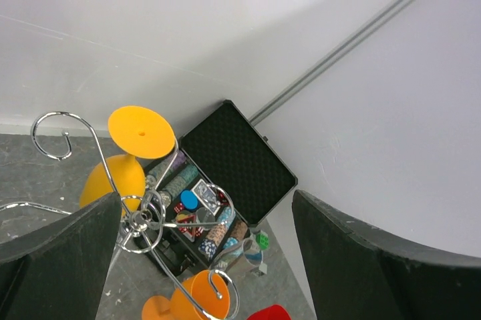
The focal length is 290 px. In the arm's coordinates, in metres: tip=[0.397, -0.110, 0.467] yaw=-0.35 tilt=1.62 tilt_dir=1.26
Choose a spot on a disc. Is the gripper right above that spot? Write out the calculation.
Disc: pixel (141, 133)
Spot straight below the gripper: below the picture
Offset right in the picture ~ -0.002 m
Offset up in the picture ~ 0.158 m
Picture right, in the arm's axes = (cos(yaw), sin(yaw)) = (cos(-0.35), sin(-0.35)) = (0.939, -0.343)
Picture up, in the arm's axes = (-sin(yaw), cos(yaw)) = (0.343, 0.939)
Move = offset right * picture right + offset up * picture up = -0.002 * (0.939, -0.343) + 0.158 * (0.343, 0.939) = (0.052, 0.149) m
Target = tip + move = (0.397, -0.110) + (0.052, 0.149) = (0.449, 0.039) m
Distance to move = sqrt(0.052**2 + 0.149**2) = 0.158 m
Lined up (within 0.02 m)? 0.158 >= 0.02, so no
